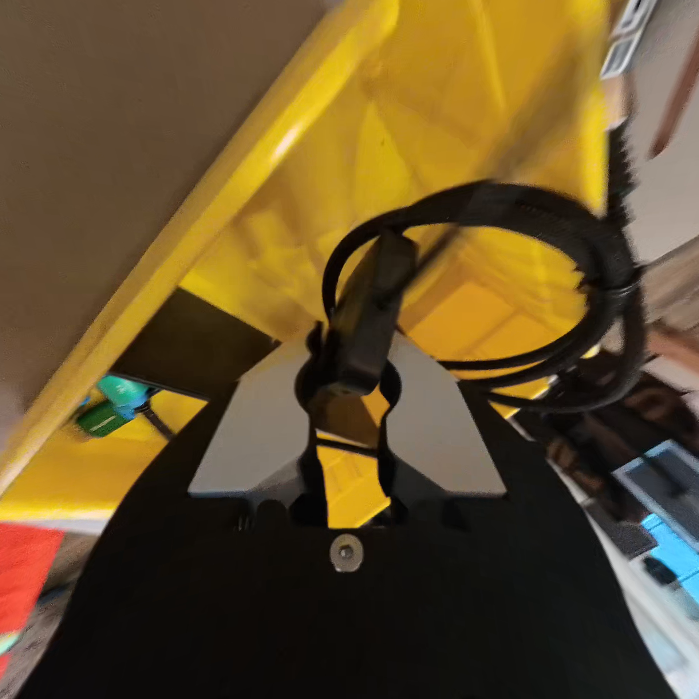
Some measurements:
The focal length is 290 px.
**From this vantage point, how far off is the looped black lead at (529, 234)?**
About 0.08 m.

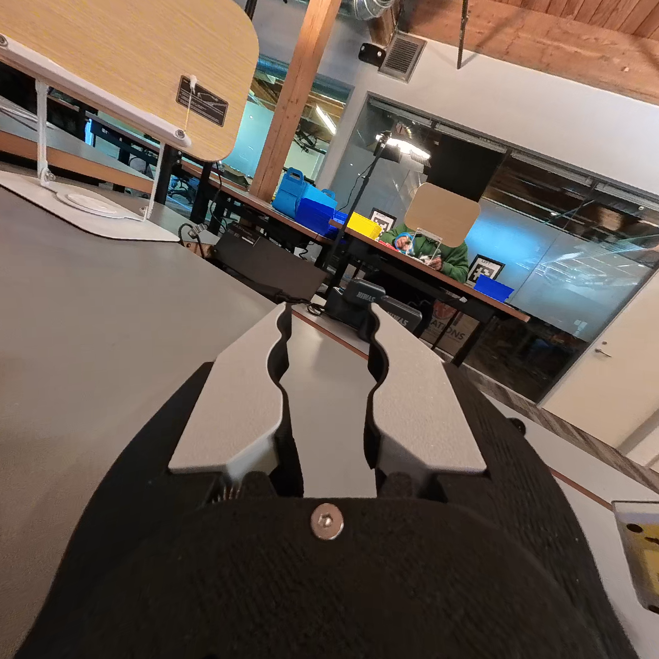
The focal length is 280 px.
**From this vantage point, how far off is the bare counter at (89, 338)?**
About 0.21 m.

